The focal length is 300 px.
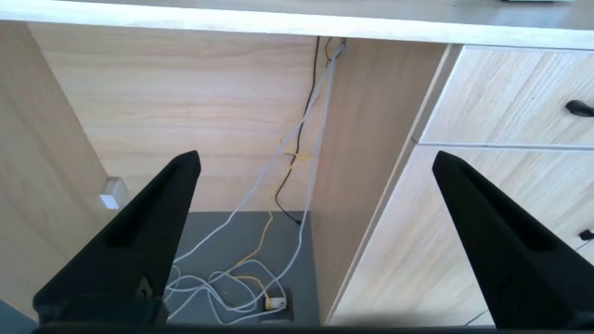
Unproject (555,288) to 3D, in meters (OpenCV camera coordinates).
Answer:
(0.059, 0.026, 0.073)

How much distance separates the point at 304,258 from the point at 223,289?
0.975ft

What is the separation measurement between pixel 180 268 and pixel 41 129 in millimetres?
584

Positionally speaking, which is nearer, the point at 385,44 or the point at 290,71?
the point at 385,44

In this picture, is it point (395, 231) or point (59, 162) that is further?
point (59, 162)

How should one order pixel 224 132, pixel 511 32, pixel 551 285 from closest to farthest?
pixel 551 285, pixel 511 32, pixel 224 132

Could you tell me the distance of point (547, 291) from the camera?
0.075 m

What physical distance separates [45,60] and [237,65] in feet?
1.530

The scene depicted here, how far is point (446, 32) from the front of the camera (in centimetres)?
27.1

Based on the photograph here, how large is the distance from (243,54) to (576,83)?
66.0 centimetres

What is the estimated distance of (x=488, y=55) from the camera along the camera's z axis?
292 millimetres

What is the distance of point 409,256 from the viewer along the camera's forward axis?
58.3 cm

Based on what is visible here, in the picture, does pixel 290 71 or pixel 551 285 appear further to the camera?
pixel 290 71

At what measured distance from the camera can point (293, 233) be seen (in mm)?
1180

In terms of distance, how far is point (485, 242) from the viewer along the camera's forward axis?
0.324 ft

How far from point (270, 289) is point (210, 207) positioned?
391 mm

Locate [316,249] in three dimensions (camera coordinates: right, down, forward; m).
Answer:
(0.061, 0.246, 1.057)

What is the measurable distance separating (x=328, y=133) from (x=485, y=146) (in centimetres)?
52.5

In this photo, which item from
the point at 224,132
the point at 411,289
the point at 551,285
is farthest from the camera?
the point at 224,132

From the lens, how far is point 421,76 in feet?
1.173

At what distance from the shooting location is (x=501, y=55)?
0.962 ft

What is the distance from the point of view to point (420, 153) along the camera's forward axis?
1.260ft

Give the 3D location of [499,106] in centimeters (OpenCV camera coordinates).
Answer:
(21.5, -7.6, 33.6)
